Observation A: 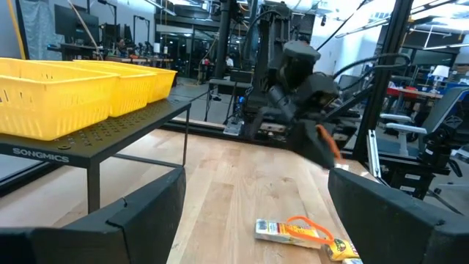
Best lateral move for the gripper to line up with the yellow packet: right.
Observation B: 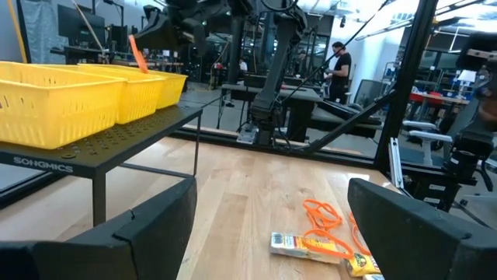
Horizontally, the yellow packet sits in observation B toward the right.
